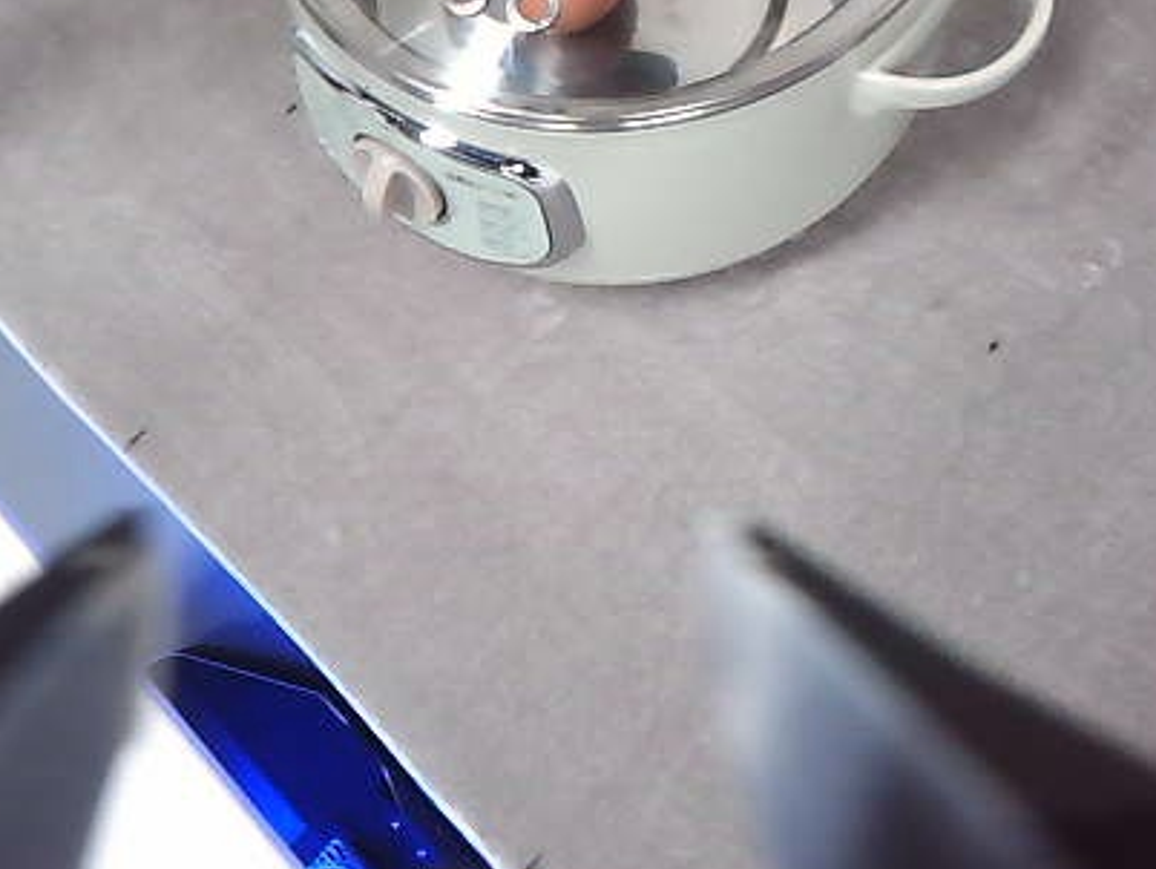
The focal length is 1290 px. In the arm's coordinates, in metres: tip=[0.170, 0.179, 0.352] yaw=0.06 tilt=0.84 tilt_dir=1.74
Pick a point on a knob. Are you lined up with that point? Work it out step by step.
Knob: at (395, 191)
Going straight down, the gripper lands at: (541, 821)
Gap right in the image ≈ -0.042 m
Gap up in the image ≈ 0.190 m
Image right, in the arm's axes = (cos(yaw), sin(yaw)) = (cos(0.06), sin(0.06)) = (0.998, 0.060)
Image up, in the arm's axes = (-sin(yaw), cos(yaw)) = (-0.060, 0.998)
Move = gap right * image right + gap up * image up = -0.042 * (0.998, 0.060) + 0.190 * (-0.060, 0.998) = (-0.053, 0.187) m
Goal = tip + move = (0.170, 0.179) + (-0.053, 0.187) = (0.117, 0.366) m
Distance to move = sqrt((-0.053)^2 + 0.187^2) = 0.194 m
Lined up (within 0.02 m)? 0.194 >= 0.02, so no
